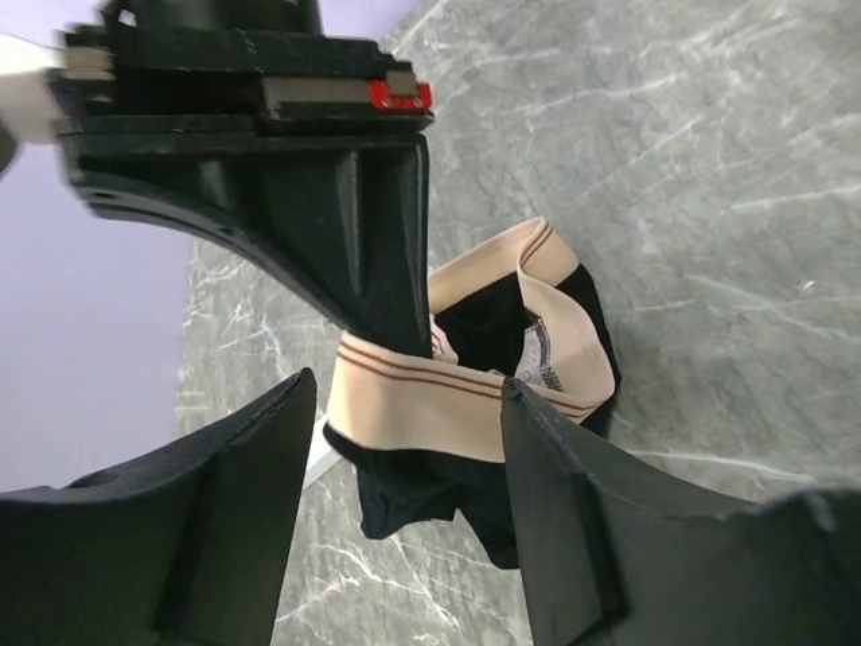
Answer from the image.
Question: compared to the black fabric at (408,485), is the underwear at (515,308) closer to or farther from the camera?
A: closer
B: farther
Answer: B

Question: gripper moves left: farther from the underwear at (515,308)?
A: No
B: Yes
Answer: B

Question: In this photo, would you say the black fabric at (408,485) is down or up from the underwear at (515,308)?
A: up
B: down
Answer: B

